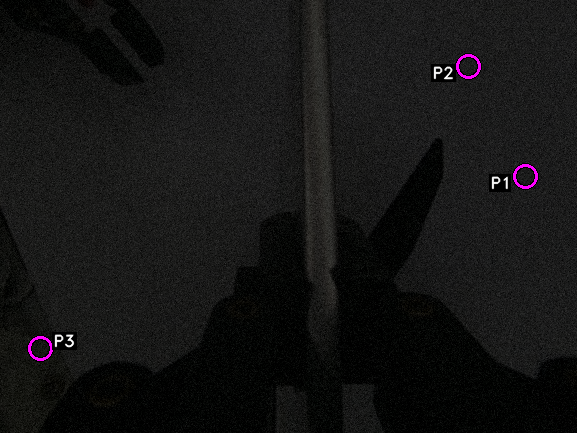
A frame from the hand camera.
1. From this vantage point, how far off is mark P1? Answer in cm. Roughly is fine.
Seen from the camera, mark P1 lies at a depth of 30 cm.
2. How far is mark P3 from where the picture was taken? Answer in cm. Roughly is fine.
In this image, the depth of mark P3 is roughly 30 cm.
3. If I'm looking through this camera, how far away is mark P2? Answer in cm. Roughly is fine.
Looking through the camera, mark P2 is about 32 cm away.
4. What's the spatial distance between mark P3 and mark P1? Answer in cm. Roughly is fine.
Mark P1 lies at a distance from mark P3 of about 40 cm.
